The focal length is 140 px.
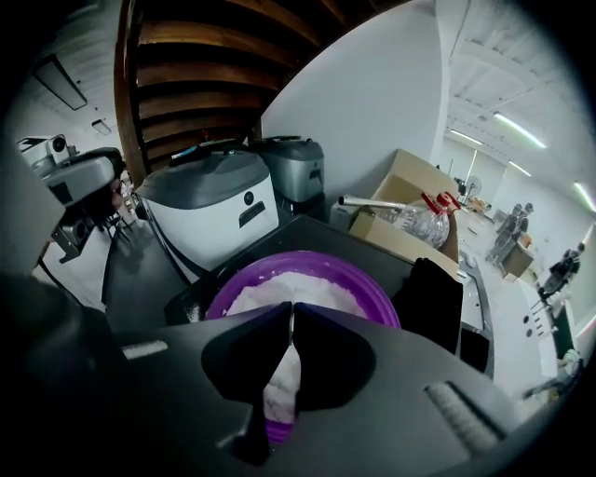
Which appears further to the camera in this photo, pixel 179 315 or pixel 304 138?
pixel 304 138

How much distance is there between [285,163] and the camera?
2.766 ft

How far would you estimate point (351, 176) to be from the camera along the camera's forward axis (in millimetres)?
1192

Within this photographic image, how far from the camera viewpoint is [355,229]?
22.99 inches

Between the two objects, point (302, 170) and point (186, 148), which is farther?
point (186, 148)

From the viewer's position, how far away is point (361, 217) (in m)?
0.587

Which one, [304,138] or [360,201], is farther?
[304,138]

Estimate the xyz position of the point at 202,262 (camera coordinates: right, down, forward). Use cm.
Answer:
(-35.1, 10.7, 47.2)

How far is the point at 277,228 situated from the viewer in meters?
0.469

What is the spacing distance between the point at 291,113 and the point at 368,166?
895 millimetres

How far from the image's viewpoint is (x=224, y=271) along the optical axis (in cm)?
32.6

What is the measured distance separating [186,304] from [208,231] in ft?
0.787

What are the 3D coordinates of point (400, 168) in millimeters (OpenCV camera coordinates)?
(752, -469, 814)

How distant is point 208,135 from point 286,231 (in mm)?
1347

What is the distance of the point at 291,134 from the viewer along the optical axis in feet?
4.232

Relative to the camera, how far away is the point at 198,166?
0.374m

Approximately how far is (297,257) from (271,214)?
55.1 cm

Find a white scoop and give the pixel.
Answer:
(278, 374)
